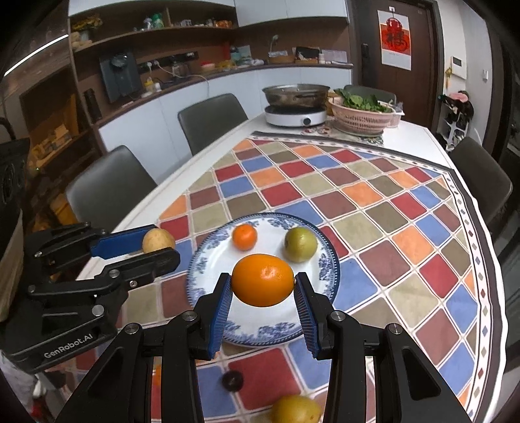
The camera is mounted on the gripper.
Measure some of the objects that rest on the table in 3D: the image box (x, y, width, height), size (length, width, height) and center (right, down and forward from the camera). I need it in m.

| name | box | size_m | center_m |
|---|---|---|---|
| dark purple round fruit | [221, 370, 22, 22] | [0.027, 0.022, 0.022] | [-0.029, 0.185, 0.160] |

